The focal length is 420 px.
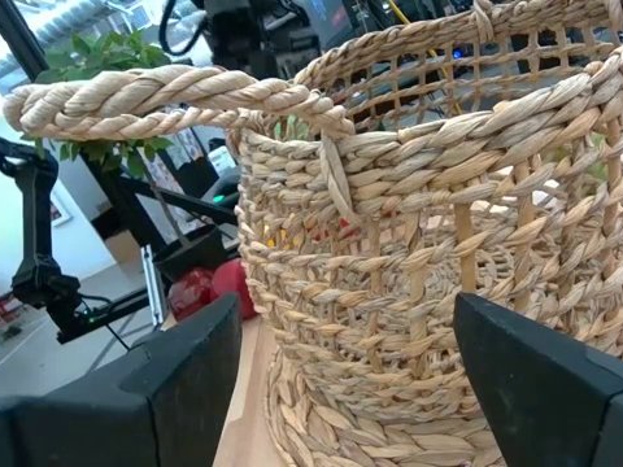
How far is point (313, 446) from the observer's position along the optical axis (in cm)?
30.9

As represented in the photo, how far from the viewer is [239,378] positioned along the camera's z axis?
46.2 centimetres

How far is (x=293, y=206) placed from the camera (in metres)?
0.181

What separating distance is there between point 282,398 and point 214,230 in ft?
1.241

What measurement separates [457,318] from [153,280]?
27.85 inches

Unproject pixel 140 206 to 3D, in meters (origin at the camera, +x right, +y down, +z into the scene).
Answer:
(-0.306, -0.048, 0.764)

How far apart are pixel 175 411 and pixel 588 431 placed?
0.063 metres

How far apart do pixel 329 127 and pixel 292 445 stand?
0.263 metres

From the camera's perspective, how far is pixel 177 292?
2.022 feet

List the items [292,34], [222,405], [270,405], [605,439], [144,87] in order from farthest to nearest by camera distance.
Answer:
[292,34] > [270,405] > [144,87] > [222,405] > [605,439]

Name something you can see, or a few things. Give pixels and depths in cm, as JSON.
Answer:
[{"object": "handle", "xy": [162, 88], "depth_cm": 13.0}]

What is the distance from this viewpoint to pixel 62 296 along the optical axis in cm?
82.8

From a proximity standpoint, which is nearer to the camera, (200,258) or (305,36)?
(305,36)

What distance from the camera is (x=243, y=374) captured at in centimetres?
46.8

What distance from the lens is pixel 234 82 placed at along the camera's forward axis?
137mm

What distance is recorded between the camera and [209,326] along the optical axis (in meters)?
0.084

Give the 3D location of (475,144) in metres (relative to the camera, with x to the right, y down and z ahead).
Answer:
(0.055, -0.030, 0.141)

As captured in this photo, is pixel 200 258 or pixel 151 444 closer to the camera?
pixel 151 444
